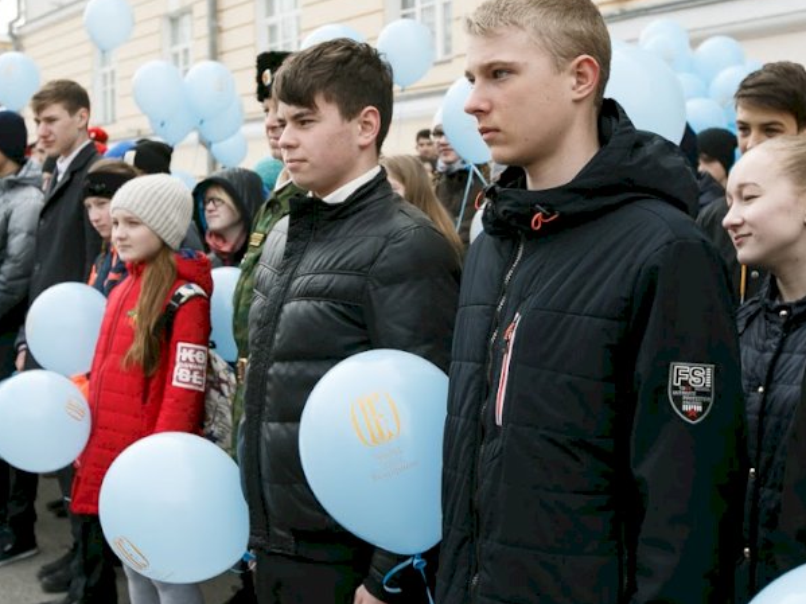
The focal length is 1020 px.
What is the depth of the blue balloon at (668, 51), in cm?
702.3
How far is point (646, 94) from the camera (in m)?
2.977
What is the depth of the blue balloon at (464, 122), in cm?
427.0
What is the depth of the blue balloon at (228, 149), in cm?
875.4
